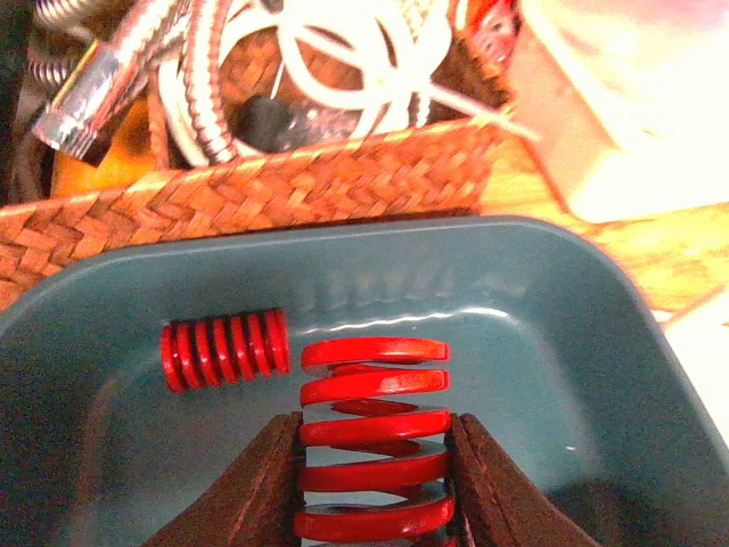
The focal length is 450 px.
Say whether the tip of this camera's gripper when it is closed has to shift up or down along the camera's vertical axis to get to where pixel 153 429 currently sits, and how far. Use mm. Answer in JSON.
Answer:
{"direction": "down", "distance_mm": 31}

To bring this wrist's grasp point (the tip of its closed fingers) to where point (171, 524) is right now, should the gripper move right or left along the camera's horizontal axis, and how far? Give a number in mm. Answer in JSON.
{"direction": "left", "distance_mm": 25}

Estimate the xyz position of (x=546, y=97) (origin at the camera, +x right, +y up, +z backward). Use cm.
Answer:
(11.2, 11.6, -28.3)

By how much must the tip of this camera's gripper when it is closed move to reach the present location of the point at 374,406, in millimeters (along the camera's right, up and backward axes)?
(0, 9, 9)

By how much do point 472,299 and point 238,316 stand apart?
0.116 m

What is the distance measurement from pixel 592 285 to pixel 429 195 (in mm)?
84

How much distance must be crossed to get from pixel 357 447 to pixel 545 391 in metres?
0.167

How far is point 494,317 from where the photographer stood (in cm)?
23.4

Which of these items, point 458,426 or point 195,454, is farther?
point 195,454

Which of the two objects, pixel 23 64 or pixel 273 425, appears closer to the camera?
pixel 273 425

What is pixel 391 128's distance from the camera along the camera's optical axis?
0.196m

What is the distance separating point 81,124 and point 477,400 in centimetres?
19.9

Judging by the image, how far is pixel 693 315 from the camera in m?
0.198

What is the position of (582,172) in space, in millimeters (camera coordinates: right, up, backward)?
(127, 64, -266)

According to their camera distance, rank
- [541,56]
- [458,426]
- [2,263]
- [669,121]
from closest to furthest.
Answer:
[458,426] < [2,263] < [669,121] < [541,56]

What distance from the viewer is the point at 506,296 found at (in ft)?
0.749

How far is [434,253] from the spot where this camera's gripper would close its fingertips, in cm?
11.6

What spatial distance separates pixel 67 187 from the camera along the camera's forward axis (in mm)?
175

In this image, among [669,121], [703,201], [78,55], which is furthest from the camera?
[703,201]

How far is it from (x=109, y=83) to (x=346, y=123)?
0.094 m

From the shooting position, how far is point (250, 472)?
66 mm

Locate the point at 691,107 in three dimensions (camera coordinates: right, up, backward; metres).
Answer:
(0.155, 0.083, -0.213)

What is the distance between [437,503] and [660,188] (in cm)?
26.4

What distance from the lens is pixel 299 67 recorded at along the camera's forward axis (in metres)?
0.204

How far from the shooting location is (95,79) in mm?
155

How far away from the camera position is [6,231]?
145mm
